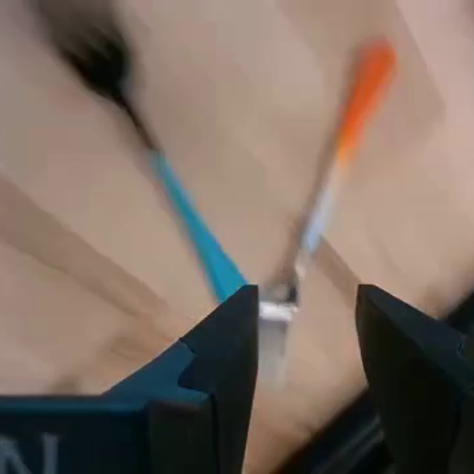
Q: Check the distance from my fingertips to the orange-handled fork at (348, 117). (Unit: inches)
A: roughly 4.4 inches
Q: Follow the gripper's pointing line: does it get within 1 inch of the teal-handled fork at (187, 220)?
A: no
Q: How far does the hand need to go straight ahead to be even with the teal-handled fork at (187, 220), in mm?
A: roughly 80 millimetres
